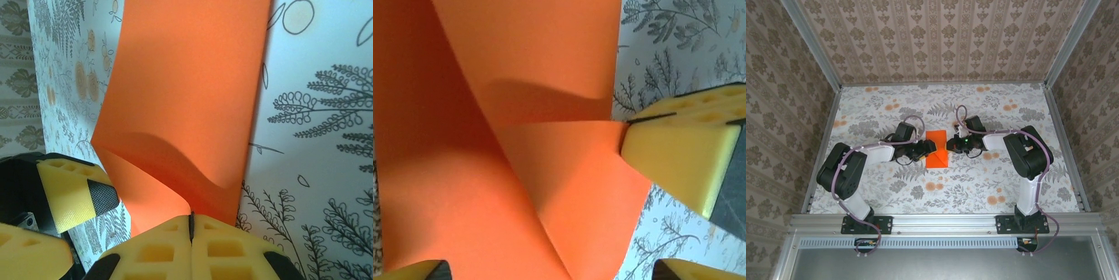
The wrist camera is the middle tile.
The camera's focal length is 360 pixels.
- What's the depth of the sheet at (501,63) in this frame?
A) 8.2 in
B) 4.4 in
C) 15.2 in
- B)
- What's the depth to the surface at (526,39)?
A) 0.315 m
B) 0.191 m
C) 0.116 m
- C)
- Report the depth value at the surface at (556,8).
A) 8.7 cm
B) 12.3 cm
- B)
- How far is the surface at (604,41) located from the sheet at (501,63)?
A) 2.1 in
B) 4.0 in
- A)
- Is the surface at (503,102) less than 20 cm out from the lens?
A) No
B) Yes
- B)
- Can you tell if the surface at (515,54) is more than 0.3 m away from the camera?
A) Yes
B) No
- B)
